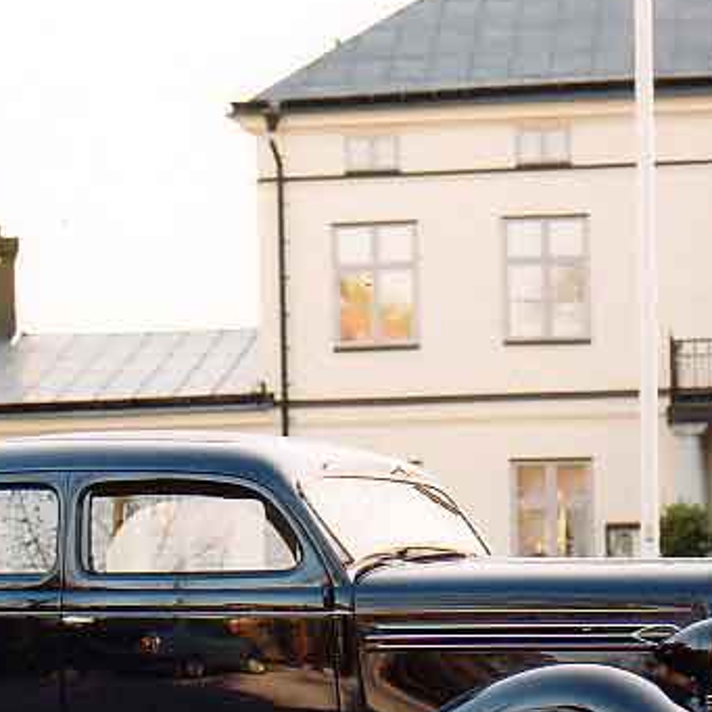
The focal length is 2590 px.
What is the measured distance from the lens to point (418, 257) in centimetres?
3595

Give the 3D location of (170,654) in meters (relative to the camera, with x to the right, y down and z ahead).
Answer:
(-0.68, 1.09, 9.45)

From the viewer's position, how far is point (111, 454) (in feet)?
32.4

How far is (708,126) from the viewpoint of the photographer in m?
35.2

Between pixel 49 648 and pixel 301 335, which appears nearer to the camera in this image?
pixel 49 648

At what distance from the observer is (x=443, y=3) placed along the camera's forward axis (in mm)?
37747

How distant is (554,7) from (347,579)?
28621 millimetres

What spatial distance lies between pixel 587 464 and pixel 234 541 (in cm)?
2650

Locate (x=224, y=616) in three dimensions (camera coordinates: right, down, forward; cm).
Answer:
(-48, 95, 941)

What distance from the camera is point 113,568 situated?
381 inches

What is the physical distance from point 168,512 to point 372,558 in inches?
31.0

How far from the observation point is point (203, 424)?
3789 cm

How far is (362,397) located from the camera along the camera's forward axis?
119 feet

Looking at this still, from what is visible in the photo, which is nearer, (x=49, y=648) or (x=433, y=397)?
(x=49, y=648)

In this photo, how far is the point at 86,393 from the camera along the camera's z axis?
39.7 m

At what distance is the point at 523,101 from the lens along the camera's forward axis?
3542 cm

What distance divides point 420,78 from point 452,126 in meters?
0.85

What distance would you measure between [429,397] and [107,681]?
87.0ft

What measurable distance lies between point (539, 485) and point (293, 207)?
5152 mm

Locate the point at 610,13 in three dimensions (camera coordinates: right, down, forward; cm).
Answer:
(361, -484, 3690)

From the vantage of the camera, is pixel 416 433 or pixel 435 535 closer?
pixel 435 535

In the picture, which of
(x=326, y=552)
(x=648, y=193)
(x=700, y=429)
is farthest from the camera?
(x=700, y=429)

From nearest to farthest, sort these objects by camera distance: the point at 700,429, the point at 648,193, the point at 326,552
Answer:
the point at 326,552 → the point at 648,193 → the point at 700,429
